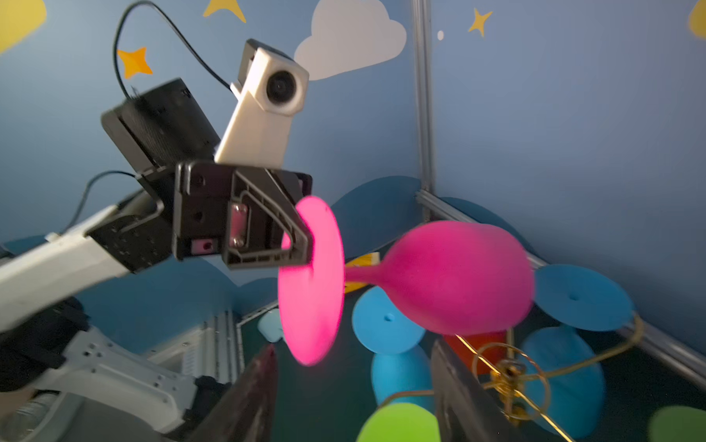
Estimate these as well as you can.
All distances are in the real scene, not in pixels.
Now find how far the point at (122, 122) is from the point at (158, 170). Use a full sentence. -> Between the point at (158, 170) and the point at (122, 122), the distance is 4.5 centimetres.
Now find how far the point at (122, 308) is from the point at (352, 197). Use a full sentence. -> Between the point at (352, 197) and the point at (122, 308), the distance is 66.1 centimetres.
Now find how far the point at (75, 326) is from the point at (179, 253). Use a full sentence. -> Between the point at (179, 253) and the point at (75, 326), the distance is 32.5 centimetres.
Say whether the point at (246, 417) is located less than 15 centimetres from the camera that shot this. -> Yep
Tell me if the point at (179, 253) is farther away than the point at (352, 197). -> Nope
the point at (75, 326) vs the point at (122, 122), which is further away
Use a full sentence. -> From the camera's viewpoint, the farther of the point at (75, 326) and the point at (122, 122) is the point at (75, 326).
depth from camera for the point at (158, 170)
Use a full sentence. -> From the viewpoint of this photo, the point at (158, 170) is 23.2 centimetres away.
